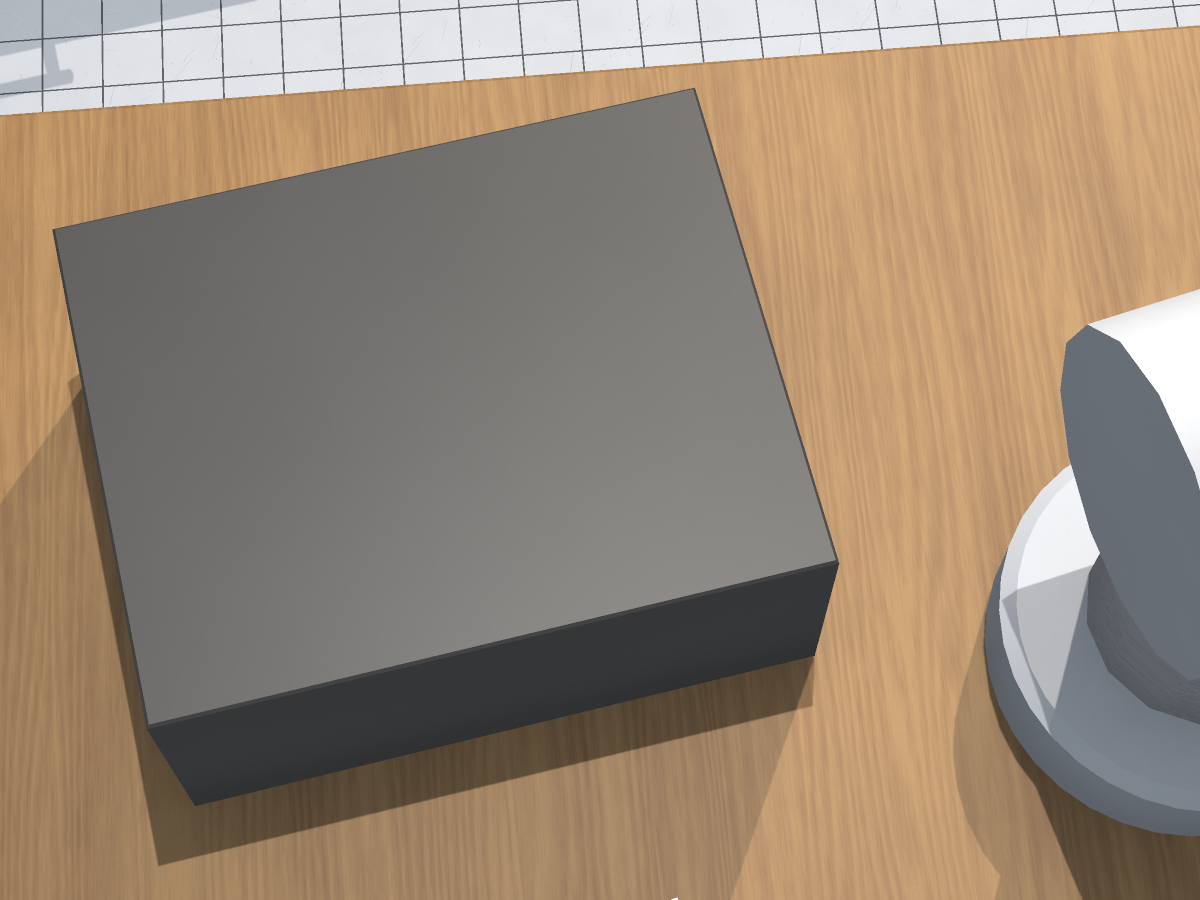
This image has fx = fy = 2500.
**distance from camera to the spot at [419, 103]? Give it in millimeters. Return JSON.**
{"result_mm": 762}

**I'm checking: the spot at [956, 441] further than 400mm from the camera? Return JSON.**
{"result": true}

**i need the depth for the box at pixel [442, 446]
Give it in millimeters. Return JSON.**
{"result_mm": 634}

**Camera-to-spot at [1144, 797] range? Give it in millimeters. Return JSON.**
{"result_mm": 649}

